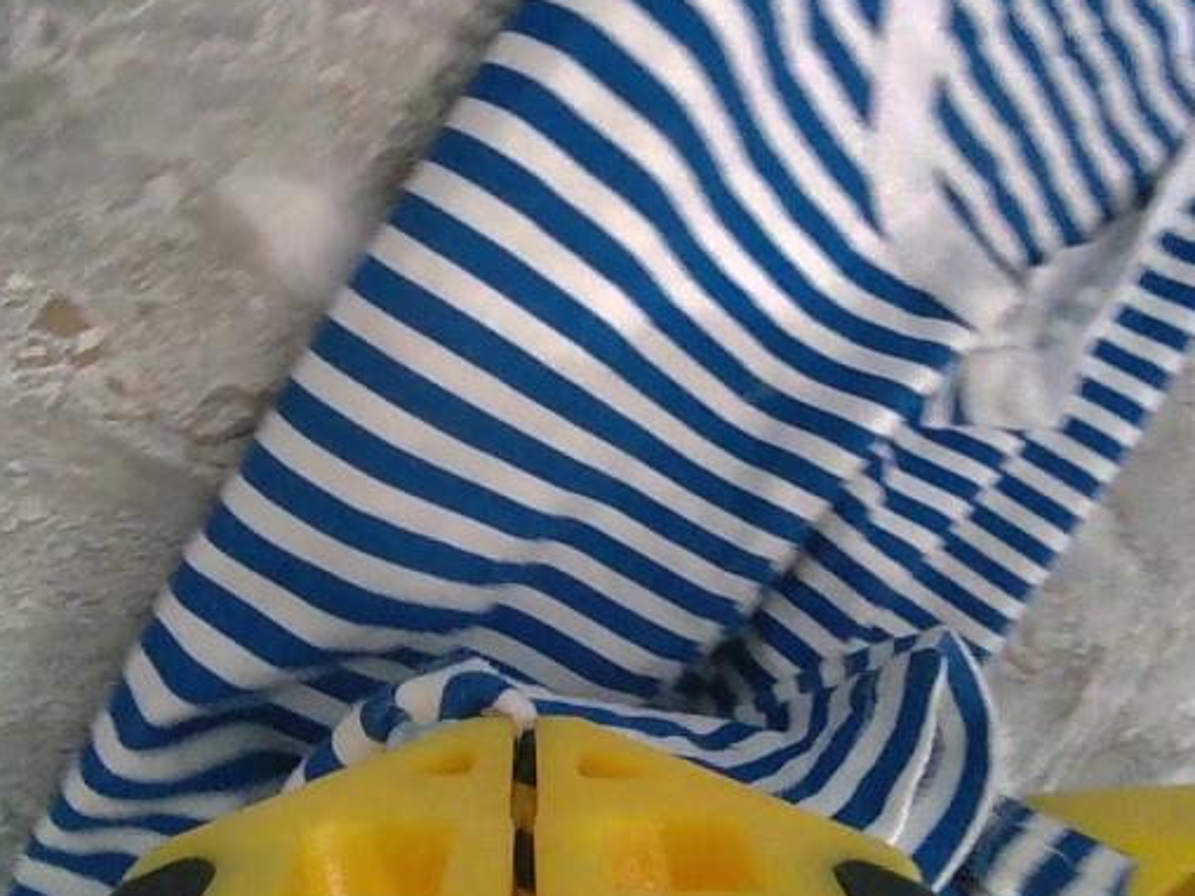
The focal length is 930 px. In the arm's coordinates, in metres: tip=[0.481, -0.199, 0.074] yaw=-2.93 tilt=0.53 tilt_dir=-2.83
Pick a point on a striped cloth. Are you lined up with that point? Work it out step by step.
Striped cloth: at (815, 243)
Spot straight below the gripper: (366, 571)
Offset right in the image ≈ 0.080 m
Offset up in the image ≈ 0.036 m
Image right, in the arm's axes = (cos(yaw), sin(yaw)) = (cos(-2.93), sin(-2.93)) = (-0.978, -0.210)
Image up, in the arm's axes = (-sin(yaw), cos(yaw)) = (0.210, -0.978)
Move = offset right × image right + offset up × image up = 0.080 × (-0.978, -0.210) + 0.036 × (0.210, -0.978) = (-0.071, -0.052) m
New position = tip + move = (0.481, -0.199) + (-0.071, -0.052) = (0.410, -0.251) m
Length of the move = √((-0.071)² + (-0.052)²) = 0.088 m
Lined up (within 0.02 m)? 0.088 ≥ 0.02, so no
